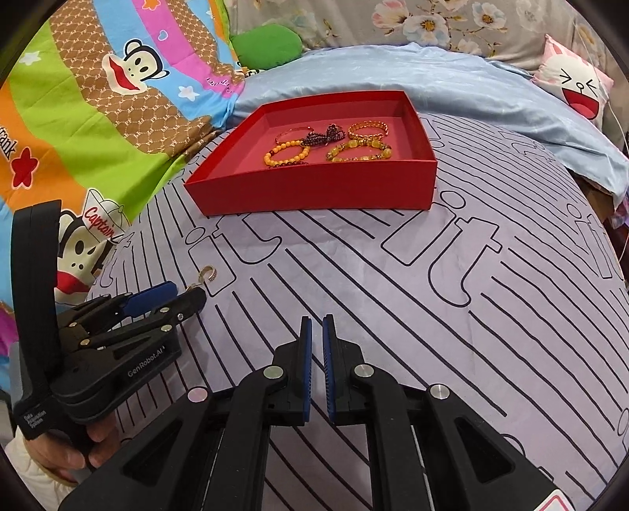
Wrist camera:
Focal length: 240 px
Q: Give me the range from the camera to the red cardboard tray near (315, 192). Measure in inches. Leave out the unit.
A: 8.1
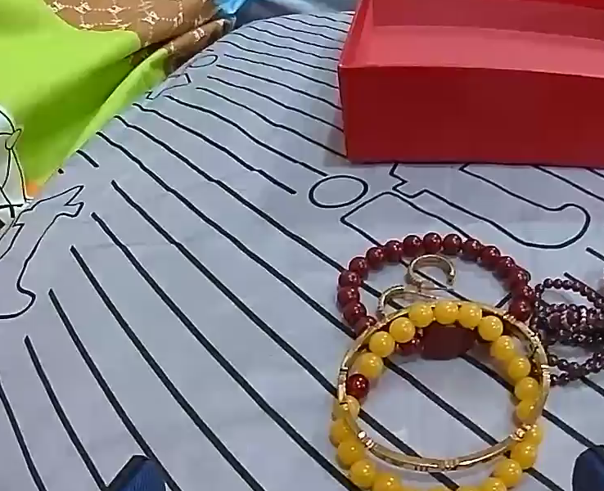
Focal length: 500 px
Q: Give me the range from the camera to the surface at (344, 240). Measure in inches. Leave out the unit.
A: 7.9
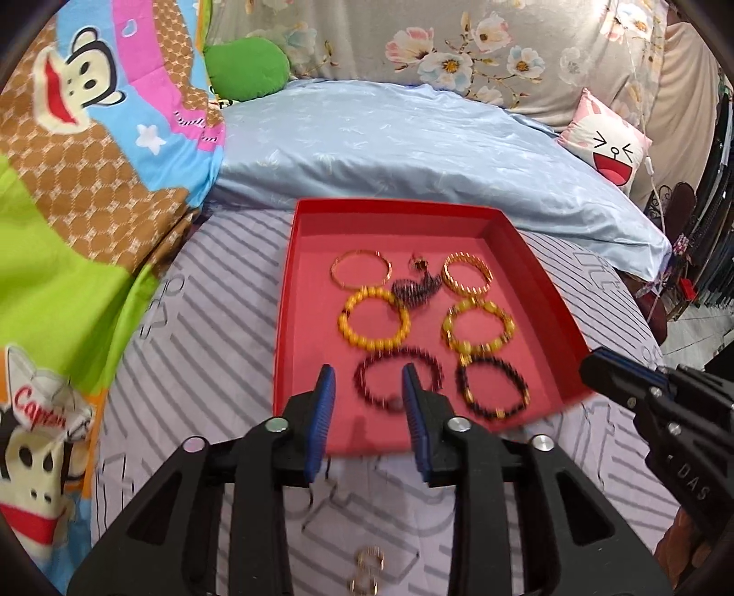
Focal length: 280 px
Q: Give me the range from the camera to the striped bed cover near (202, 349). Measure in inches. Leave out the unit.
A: 8.3
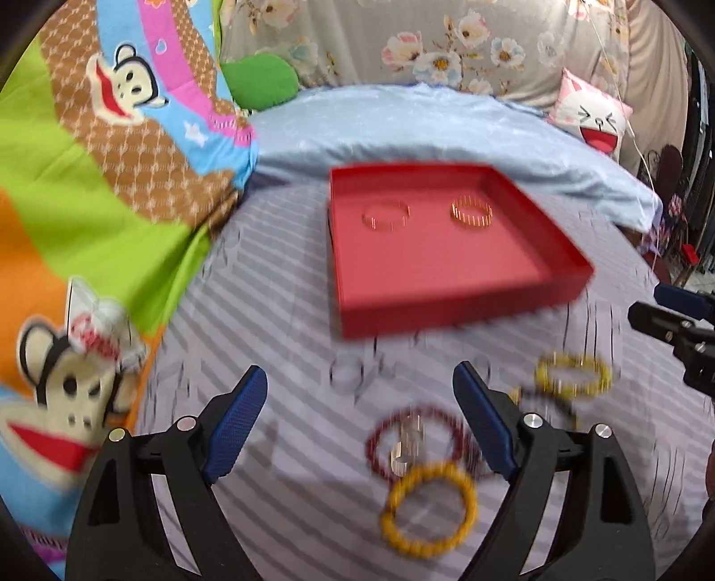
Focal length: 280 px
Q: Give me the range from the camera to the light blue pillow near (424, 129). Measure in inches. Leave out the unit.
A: 20.3
